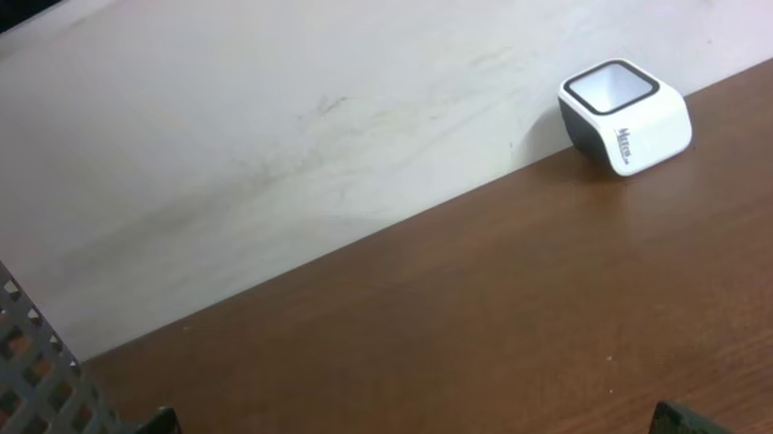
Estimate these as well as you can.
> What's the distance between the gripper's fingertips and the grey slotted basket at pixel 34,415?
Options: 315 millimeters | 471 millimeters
315 millimeters
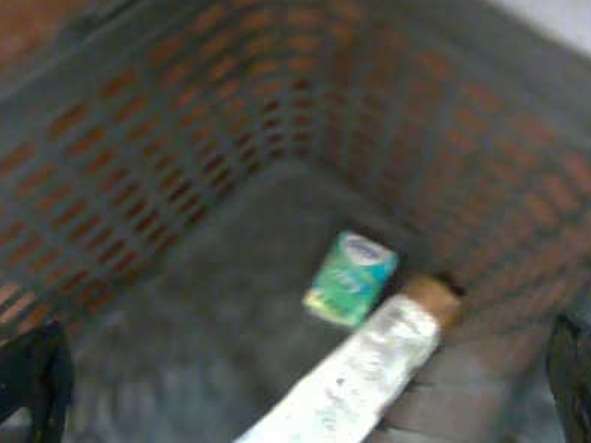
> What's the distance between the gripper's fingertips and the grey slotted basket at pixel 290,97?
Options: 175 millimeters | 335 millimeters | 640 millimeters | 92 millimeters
335 millimeters
